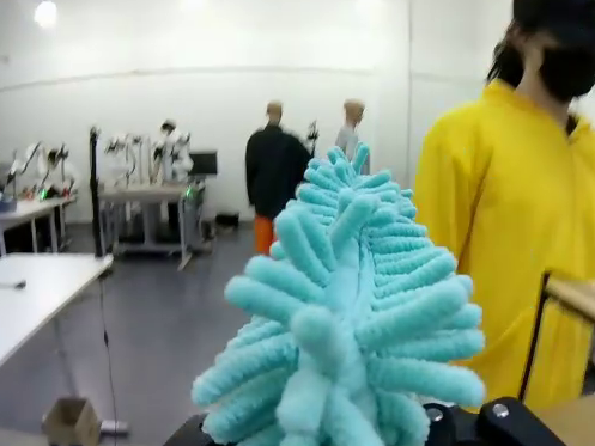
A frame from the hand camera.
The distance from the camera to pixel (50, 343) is 267.5 cm.
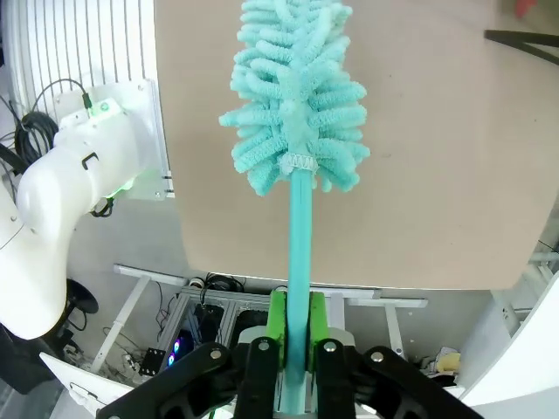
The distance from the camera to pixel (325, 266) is 47.6 cm.
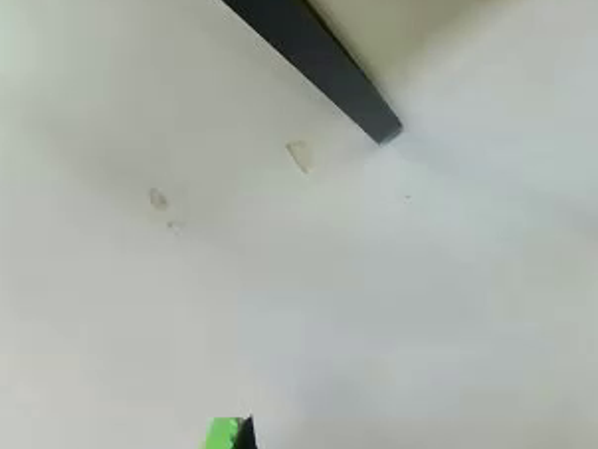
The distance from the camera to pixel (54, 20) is 31.2 cm.
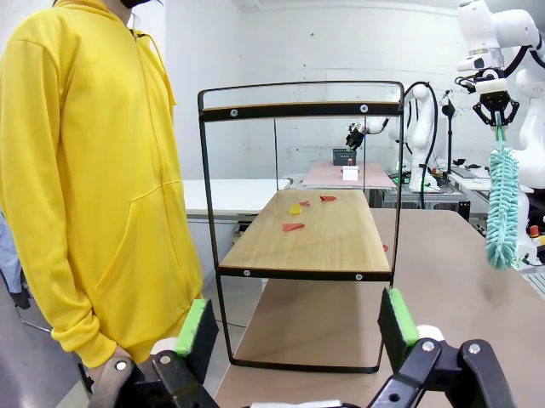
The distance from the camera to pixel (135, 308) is 47.6 cm.
